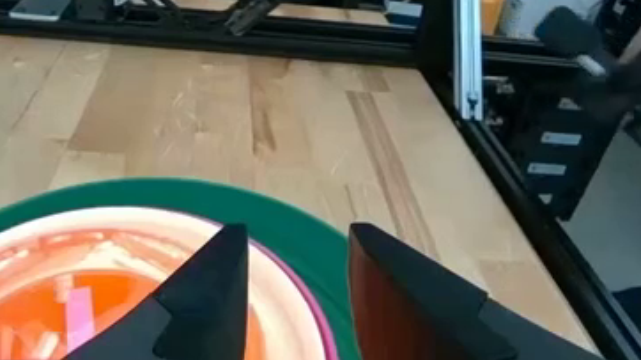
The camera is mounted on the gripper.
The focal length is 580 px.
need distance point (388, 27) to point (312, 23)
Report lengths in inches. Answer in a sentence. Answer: Point (388, 27) and point (312, 23) are 3.5 inches apart.
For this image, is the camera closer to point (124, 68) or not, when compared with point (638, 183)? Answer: yep
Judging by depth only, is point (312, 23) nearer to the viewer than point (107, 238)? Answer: nope
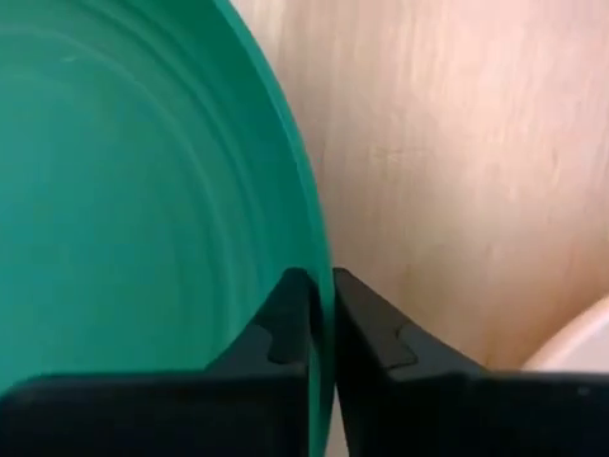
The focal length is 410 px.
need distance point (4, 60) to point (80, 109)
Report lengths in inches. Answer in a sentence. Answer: Point (4, 60) and point (80, 109) are 1.3 inches apart.
